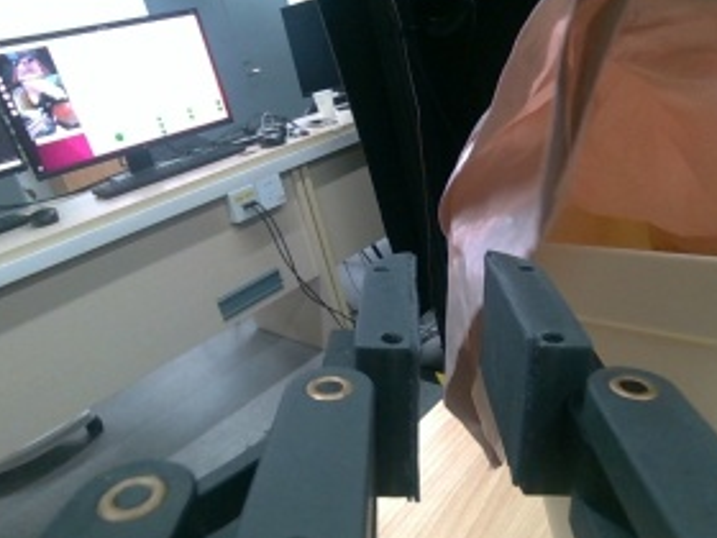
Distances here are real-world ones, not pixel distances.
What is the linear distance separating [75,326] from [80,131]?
593 millimetres

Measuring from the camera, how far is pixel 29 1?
400.9 cm

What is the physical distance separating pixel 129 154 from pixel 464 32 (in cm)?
104.1

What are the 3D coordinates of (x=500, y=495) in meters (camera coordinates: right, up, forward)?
(0.117, -0.185, 0.447)

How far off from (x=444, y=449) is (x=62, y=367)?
108.7 cm

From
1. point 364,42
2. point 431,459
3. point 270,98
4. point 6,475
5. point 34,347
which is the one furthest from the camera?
point 270,98

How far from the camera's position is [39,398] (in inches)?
50.30

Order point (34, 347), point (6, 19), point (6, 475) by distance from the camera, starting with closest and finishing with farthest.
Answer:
point (34, 347) → point (6, 475) → point (6, 19)

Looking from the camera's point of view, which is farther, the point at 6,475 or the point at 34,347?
the point at 6,475

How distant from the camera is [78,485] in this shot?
161.2 cm

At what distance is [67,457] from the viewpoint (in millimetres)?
1753

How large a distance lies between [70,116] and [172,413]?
0.945 metres

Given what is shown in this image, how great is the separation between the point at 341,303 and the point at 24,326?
0.895 meters

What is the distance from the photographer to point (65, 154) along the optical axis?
1.562 metres

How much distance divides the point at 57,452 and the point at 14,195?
802 millimetres

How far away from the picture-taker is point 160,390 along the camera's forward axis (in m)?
1.997

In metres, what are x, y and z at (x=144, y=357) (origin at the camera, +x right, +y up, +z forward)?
(-0.533, -0.222, 1.426)

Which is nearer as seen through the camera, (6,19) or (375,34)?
(375,34)

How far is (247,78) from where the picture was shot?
521.8cm

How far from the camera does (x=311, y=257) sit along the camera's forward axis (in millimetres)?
1724

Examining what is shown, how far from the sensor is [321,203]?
67.47 inches

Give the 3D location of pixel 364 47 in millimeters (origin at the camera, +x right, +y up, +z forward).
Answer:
(19, 565, 1414)

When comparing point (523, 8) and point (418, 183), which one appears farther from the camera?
point (418, 183)
